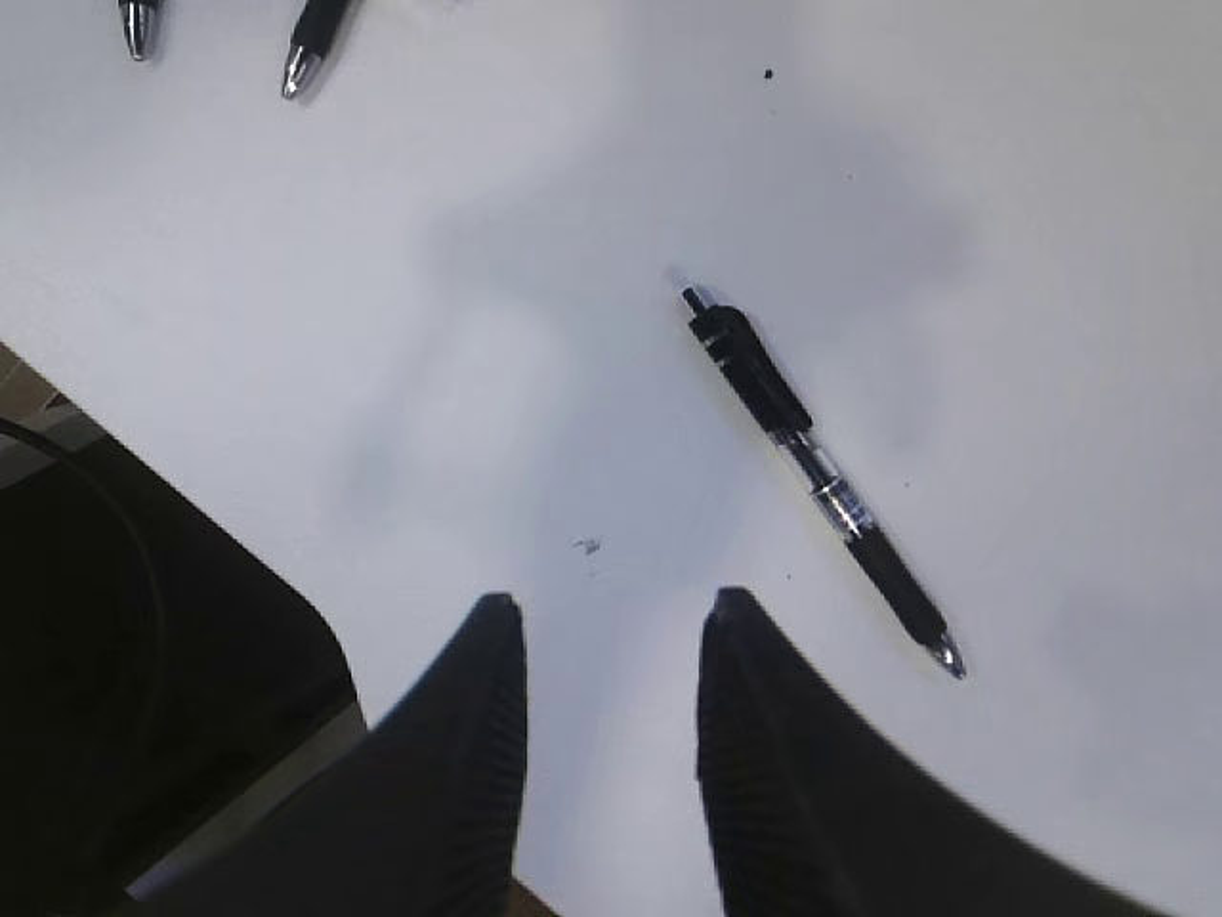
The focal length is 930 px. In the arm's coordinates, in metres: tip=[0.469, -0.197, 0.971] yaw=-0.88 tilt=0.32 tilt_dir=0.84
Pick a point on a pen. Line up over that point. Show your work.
Pen: at (722, 329)
Going straight down, the gripper lands at: (622, 442)
Error right in the image: about 0.031 m
Error up in the image: about 0.036 m
Image right, in the arm's axes = (cos(yaw), sin(yaw)) = (cos(-0.88), sin(-0.88)) = (0.637, -0.771)
Image up, in the arm's axes = (-sin(yaw), cos(yaw)) = (0.771, 0.637)
Move = error right * image right + error up * image up = 0.031 * (0.637, -0.771) + 0.036 * (0.771, 0.637) = (0.048, -0.001) m
New position = tip + move = (0.469, -0.197) + (0.048, -0.001) = (0.517, -0.198) m
Distance to move = sqrt(0.048^2 + (-0.001)^2) = 0.048 m
Lined up to begin with (within 0.02 m)? 0.048 >= 0.02, so no
